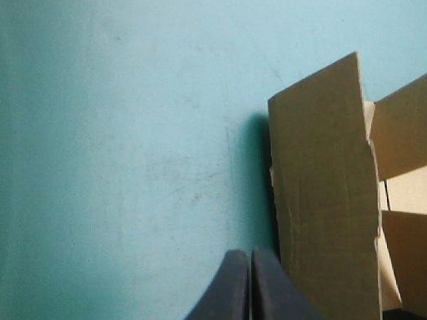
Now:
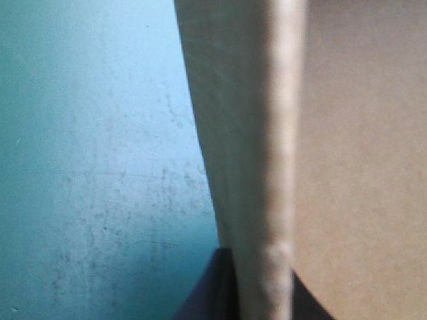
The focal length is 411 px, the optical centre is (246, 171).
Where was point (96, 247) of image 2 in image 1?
hidden
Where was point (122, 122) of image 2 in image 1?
hidden
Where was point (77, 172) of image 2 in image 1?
hidden
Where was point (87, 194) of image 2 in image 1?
hidden
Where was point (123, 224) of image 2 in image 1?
hidden
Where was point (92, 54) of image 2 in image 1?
[313, 50]
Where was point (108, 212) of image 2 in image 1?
hidden
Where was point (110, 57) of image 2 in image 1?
[326, 53]
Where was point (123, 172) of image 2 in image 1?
hidden
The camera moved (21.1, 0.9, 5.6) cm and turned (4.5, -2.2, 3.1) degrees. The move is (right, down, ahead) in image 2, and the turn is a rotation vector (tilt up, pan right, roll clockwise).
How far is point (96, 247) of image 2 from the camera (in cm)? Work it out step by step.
In image 1: hidden, so can't triangulate
Depth ≈ 30.9 cm
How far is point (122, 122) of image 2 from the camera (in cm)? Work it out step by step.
In image 1: hidden, so can't triangulate
Depth ≈ 34.9 cm
